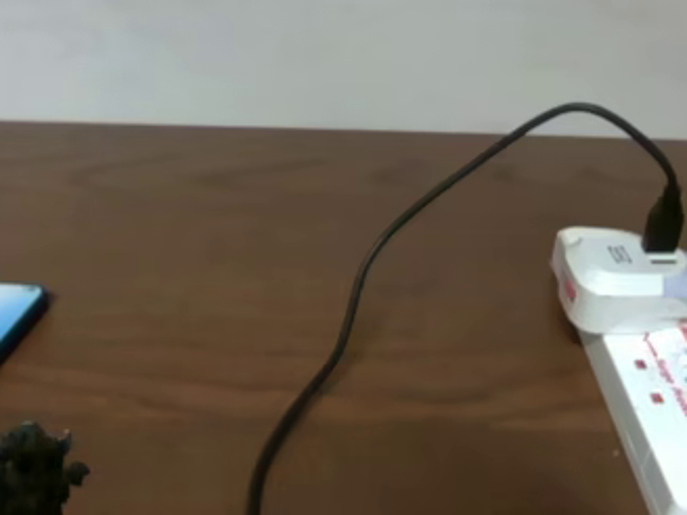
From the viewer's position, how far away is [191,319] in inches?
15.44

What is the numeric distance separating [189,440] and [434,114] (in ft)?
1.288

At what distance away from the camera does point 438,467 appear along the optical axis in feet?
0.995

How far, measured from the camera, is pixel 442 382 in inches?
13.67

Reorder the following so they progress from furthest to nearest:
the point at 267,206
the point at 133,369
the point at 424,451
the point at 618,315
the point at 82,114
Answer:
the point at 82,114 > the point at 267,206 > the point at 133,369 > the point at 618,315 > the point at 424,451

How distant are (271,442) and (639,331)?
190 mm

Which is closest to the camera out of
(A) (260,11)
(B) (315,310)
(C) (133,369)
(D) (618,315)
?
(D) (618,315)

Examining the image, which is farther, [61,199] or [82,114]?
[82,114]

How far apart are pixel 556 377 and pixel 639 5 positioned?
367 mm

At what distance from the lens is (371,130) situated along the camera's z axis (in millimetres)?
619

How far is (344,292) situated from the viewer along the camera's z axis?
41.3 cm

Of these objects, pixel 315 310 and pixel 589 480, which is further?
pixel 315 310

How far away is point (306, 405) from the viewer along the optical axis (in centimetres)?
33.6

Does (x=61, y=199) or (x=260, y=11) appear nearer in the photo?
(x=61, y=199)

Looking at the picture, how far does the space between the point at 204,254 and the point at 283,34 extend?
0.229 m

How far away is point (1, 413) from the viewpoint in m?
0.335

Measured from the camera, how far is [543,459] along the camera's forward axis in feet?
1.000

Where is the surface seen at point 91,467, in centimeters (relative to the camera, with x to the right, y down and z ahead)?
(-11.0, 9.2, 30.6)

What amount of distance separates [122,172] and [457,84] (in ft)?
0.958

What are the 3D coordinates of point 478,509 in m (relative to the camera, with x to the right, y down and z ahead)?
(0.057, 0.105, 0.284)

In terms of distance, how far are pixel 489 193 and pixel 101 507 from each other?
34.7 centimetres

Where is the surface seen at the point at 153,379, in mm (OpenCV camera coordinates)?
(-95, 62, 352)

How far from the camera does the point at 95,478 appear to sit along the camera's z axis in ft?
0.991
